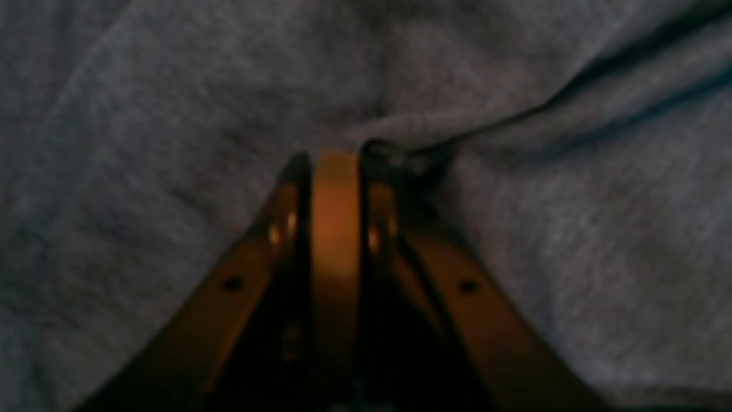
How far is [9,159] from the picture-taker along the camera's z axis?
15.1 cm

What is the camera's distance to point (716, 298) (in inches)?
4.45

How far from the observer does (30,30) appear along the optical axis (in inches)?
5.93

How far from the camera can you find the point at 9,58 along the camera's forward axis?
15.1cm

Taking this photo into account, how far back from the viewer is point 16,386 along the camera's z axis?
15.1cm

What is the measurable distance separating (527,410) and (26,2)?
0.16 meters

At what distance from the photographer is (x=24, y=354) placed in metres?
0.15

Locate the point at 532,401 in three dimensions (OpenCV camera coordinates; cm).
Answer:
(1.8, 2.1, 6.0)

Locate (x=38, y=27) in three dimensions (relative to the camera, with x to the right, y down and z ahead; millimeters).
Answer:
(-87, -47, 150)

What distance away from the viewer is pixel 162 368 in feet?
0.21

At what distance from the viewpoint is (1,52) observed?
0.498ft

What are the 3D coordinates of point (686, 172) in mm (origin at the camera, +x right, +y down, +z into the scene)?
(62, -6, 113)

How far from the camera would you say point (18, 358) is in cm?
15.1
